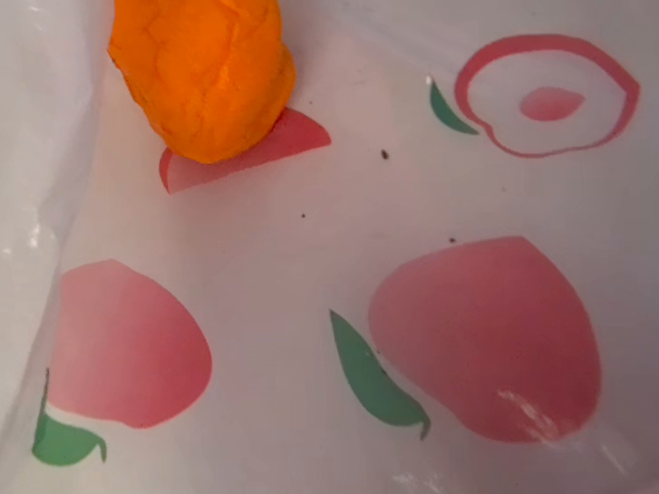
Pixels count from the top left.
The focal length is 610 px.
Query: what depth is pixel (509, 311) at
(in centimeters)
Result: Approx. 20.4 cm
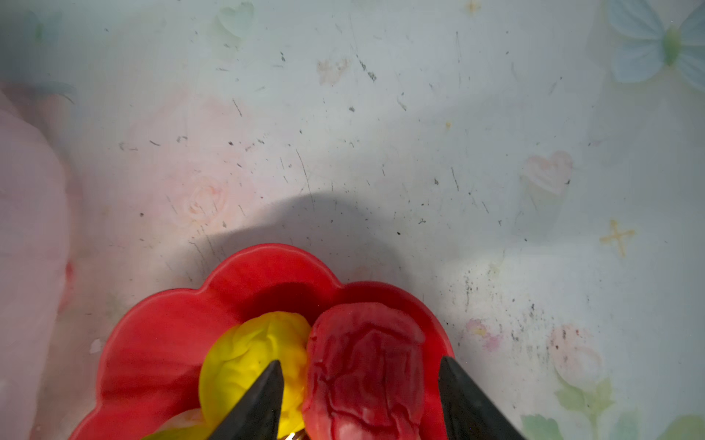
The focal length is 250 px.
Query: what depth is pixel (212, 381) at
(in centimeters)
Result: Approx. 13.8 cm
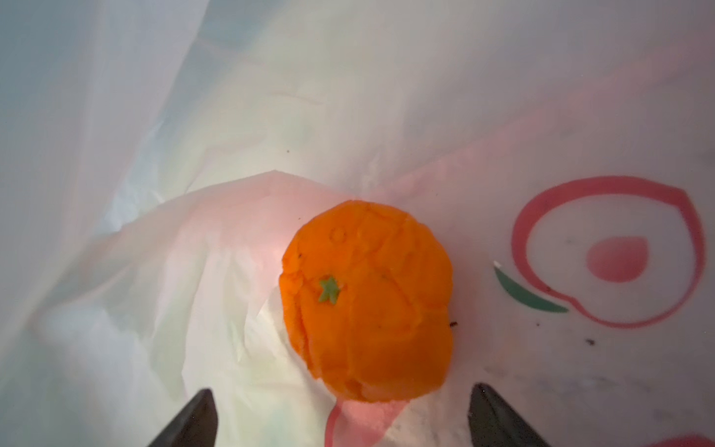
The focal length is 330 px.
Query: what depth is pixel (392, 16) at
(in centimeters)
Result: Approx. 19.2 cm
